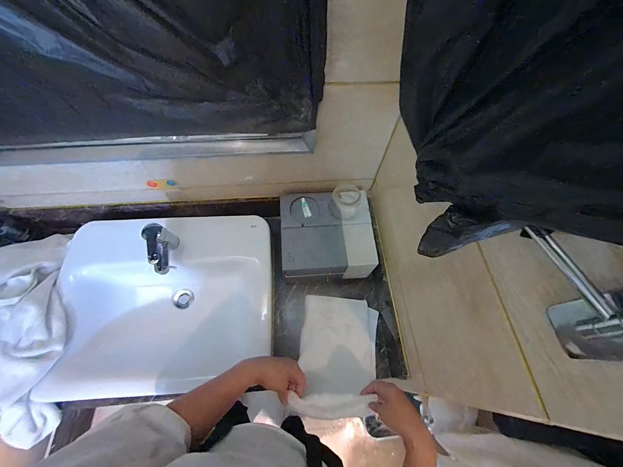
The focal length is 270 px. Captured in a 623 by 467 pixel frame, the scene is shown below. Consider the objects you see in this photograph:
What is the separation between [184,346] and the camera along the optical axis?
0.70m

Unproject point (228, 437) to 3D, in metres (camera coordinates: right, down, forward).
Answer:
(-0.137, 0.340, 0.449)

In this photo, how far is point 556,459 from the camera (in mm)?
483

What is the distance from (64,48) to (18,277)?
0.55 m

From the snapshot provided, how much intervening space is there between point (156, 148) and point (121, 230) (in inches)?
12.50

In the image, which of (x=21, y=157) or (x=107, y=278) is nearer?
(x=21, y=157)

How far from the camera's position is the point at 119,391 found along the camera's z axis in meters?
0.63

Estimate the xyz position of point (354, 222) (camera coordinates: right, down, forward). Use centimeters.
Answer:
(12.2, -3.0, 75.5)

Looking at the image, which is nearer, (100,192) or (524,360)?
(524,360)

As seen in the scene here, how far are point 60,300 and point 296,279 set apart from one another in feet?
1.92

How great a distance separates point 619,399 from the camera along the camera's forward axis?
8.54 inches

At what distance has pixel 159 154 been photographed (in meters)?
0.62

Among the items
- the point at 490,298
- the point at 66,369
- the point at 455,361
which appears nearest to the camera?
the point at 490,298

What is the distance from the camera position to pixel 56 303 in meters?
0.64

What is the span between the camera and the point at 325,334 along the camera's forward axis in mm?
729

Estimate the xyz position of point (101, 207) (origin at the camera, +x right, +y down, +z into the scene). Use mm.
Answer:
(-604, -74, 775)

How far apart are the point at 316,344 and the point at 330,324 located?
0.202 feet

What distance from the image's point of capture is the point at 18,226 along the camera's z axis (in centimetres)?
74.1

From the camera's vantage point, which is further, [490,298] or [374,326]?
[374,326]

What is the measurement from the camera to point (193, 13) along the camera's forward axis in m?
0.39

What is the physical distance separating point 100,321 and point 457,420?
986 mm

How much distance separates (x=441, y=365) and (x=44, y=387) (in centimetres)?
83.4

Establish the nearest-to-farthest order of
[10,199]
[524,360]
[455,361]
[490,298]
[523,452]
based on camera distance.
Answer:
[524,360] < [490,298] < [455,361] < [523,452] < [10,199]
